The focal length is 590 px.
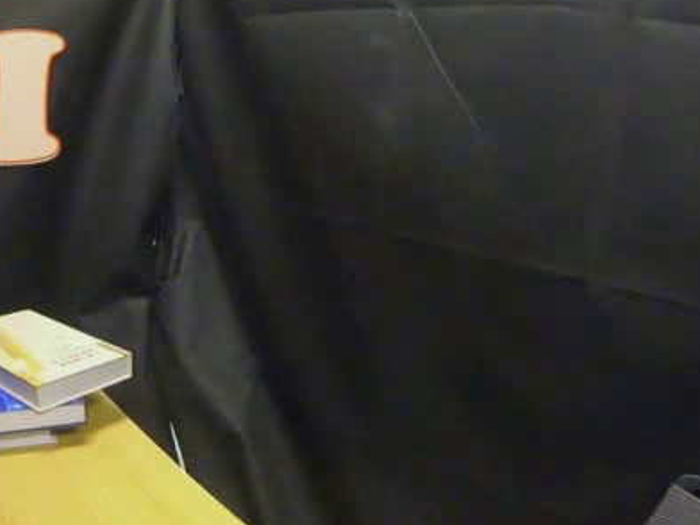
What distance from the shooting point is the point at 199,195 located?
3.647 feet

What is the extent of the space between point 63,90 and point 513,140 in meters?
0.795

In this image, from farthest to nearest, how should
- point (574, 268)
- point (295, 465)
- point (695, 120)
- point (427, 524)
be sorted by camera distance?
1. point (295, 465)
2. point (427, 524)
3. point (574, 268)
4. point (695, 120)

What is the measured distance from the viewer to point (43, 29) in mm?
863

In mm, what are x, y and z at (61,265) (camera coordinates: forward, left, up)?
(1022, 565, 3)

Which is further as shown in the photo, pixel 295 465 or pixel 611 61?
pixel 295 465

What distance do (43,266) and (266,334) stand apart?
0.453 meters

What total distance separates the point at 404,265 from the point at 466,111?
255 mm

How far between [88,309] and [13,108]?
487mm

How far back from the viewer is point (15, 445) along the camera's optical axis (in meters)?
0.626

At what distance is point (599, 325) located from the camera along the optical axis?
643 millimetres

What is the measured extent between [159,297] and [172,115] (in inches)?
17.02

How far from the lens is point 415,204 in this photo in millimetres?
771

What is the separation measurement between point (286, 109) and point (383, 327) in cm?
41.4

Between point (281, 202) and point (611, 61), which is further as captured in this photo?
point (281, 202)

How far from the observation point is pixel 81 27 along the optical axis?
36.41 inches

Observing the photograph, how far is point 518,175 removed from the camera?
68.1cm

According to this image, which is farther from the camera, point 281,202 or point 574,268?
point 281,202

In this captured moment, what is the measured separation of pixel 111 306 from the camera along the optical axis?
3.604ft

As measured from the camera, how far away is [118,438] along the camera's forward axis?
0.704 meters

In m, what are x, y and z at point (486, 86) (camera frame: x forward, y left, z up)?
(0.687, -0.179, 0.256)

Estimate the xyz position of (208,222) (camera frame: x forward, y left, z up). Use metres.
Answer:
(1.109, 0.280, 0.094)

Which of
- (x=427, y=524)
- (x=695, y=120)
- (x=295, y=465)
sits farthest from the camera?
(x=295, y=465)
